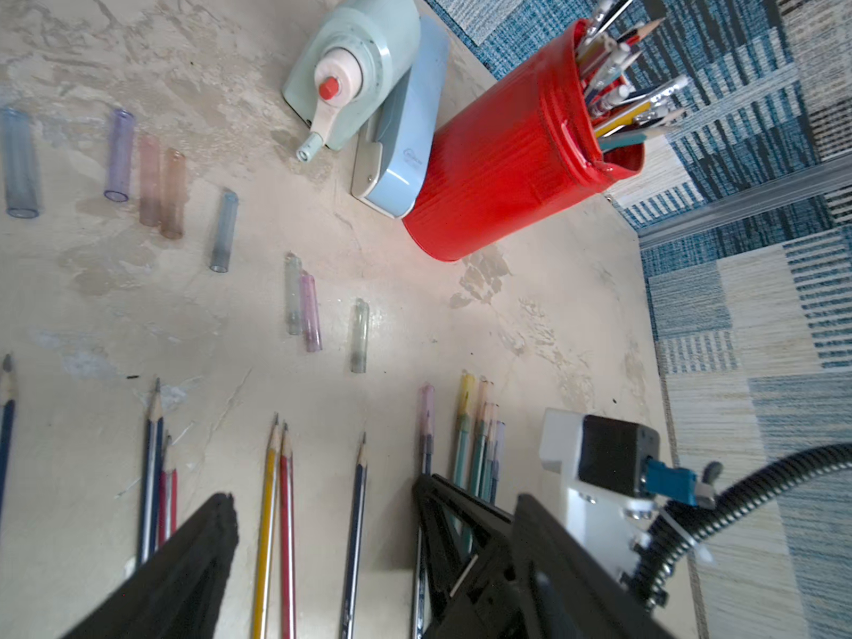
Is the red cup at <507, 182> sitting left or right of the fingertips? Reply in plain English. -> Pretty sure it's right.
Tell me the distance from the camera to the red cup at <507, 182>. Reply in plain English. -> 24.8cm, roughly.
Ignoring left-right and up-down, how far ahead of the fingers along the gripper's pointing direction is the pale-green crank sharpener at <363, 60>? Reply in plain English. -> 18.9cm along the approach axis.
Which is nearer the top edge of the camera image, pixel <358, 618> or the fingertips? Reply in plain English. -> The fingertips are nearer the top of the camera image than pixel <358, 618>.
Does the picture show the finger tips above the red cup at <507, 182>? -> No.
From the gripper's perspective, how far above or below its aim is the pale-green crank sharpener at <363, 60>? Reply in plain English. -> Target offset 11.6cm up.
